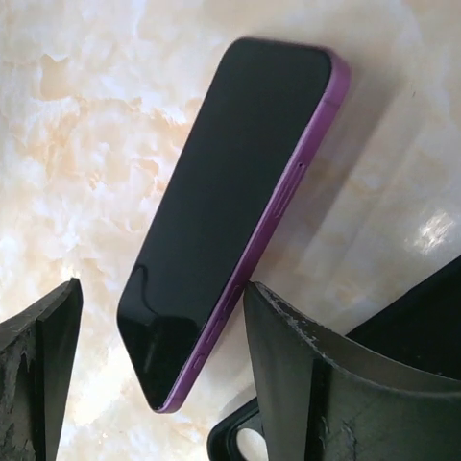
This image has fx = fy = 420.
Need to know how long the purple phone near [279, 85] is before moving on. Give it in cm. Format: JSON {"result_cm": 14.7}
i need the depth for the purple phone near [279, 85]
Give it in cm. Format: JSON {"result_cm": 14.3}
